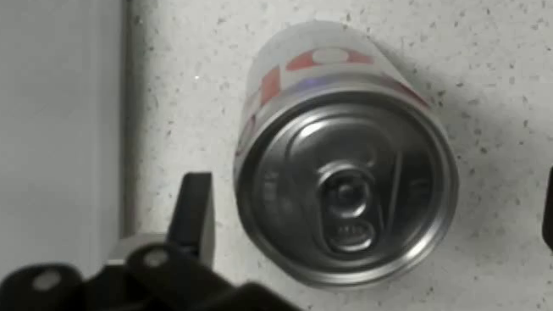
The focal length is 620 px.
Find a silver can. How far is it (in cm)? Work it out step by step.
Location: (346, 171)
Opposite edges: (250, 237), (412, 89)
Size in the image = √((412 - 250)² + (237 - 89)²) = 219 px
Real size ≈ 5.4 cm
Distance = focal length · real size / size in the image = 620 · 5.4 / 219 = 15.3 cm
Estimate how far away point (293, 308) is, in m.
0.091
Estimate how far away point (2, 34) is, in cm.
24.1
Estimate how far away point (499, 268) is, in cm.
27.6
